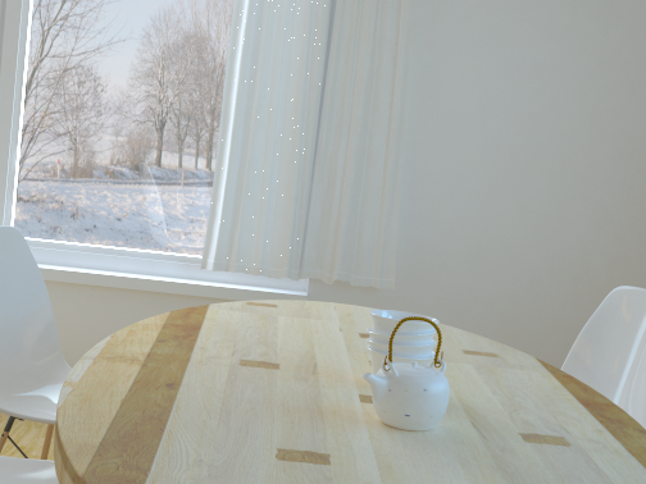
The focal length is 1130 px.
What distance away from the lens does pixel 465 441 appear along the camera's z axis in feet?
7.00

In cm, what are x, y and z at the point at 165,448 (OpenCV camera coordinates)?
(-26, 34, 188)

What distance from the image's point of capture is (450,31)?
15.1 ft

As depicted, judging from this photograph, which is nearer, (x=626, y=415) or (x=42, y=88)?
(x=626, y=415)

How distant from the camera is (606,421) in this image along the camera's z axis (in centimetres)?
240

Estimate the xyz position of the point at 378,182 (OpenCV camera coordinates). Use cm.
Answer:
(22, -24, 459)

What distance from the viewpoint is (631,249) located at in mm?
4730

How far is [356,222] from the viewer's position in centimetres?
460

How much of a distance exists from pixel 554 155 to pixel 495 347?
1800 mm

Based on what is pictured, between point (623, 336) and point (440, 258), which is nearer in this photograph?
point (623, 336)

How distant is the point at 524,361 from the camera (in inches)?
115

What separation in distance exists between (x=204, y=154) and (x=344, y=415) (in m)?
2.65

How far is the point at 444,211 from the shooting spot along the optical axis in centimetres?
468

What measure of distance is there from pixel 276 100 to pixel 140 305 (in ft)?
3.35

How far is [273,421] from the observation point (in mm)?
2113

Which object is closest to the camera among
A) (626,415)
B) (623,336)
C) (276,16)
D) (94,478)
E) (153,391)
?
(94,478)

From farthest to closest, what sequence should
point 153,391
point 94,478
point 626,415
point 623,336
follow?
1. point 623,336
2. point 626,415
3. point 153,391
4. point 94,478

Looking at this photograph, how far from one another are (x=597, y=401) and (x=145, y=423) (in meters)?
1.09

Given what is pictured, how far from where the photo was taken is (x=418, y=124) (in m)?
4.63

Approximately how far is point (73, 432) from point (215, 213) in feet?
8.94

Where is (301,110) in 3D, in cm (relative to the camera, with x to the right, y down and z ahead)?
(-8, -52, 449)

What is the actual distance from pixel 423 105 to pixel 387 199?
0.41 metres

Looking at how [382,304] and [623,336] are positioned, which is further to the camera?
[382,304]
